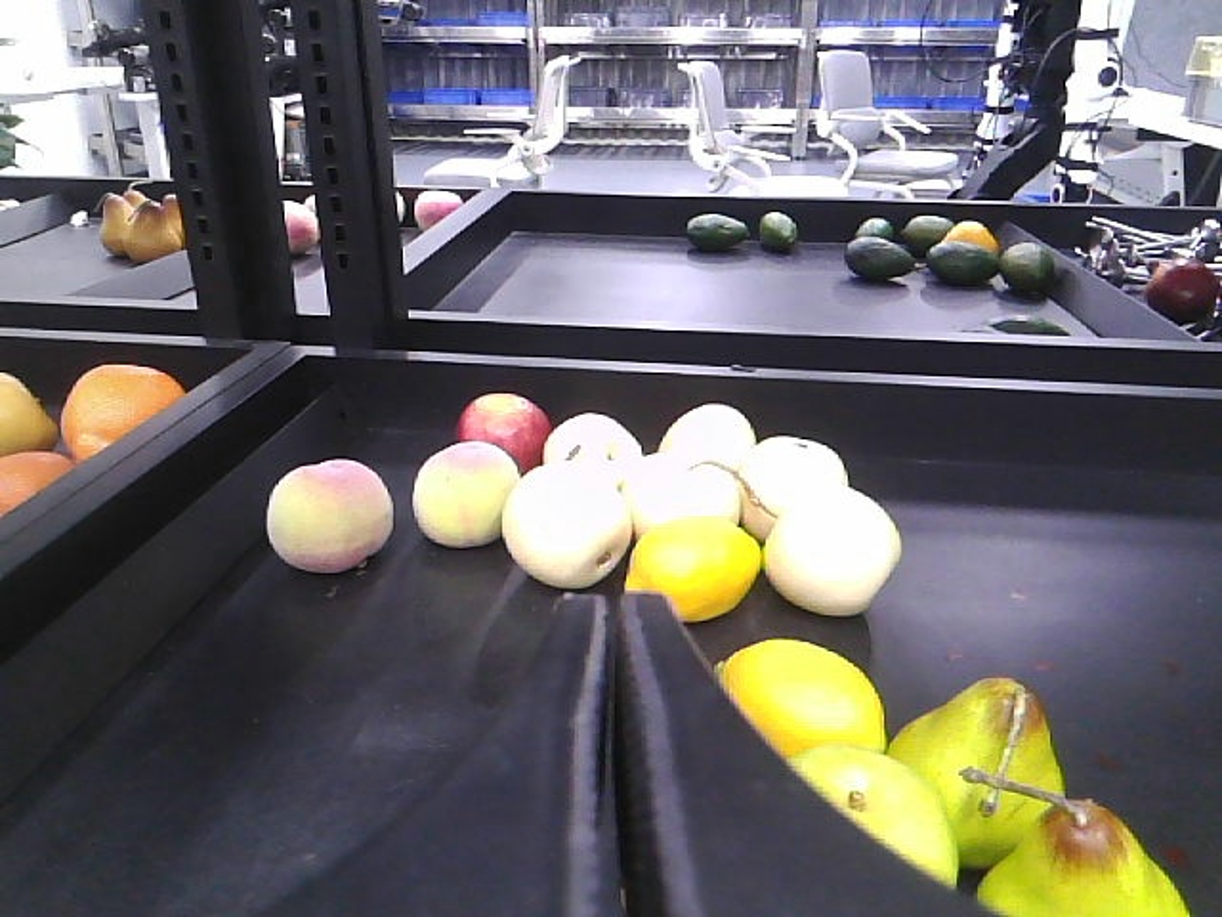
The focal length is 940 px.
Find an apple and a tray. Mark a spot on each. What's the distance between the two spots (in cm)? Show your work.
Apple: pixel (464, 482), depth ≈ 65.9 cm
Tray: pixel (1062, 545), depth ≈ 68.7 cm
Offset across the image ≈ 43.1 cm
Depth offset = 68.7 − 65.9 = 2.8 cm
Straight-line distance = √(offset across the image² + depth offset²) = √(43.1² + 2.8²) = 43.2 cm
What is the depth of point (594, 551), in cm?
60.5
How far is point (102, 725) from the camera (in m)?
0.512
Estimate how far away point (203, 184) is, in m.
0.848
